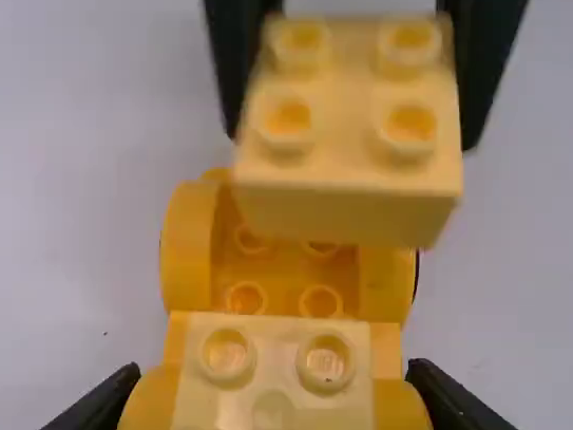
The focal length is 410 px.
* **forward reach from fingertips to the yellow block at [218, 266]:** 1.2cm
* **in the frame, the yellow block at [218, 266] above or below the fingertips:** above
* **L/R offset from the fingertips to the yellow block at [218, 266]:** 1.3cm left
